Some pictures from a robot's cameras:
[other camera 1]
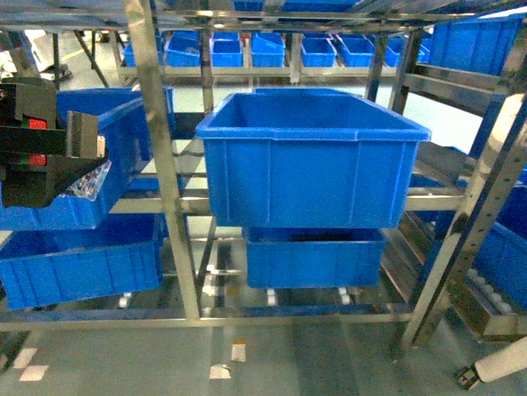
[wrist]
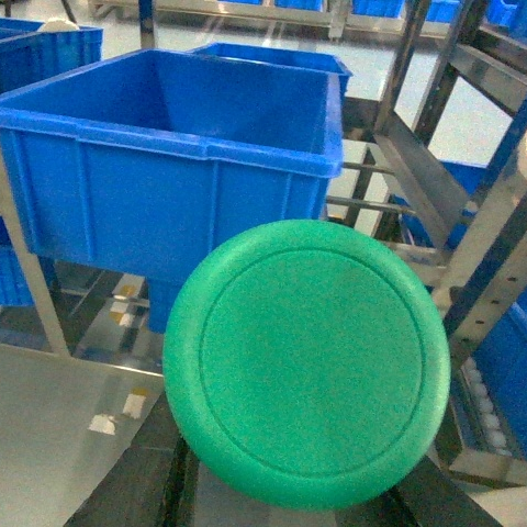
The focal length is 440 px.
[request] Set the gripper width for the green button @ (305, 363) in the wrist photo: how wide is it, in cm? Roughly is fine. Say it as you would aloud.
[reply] four centimetres
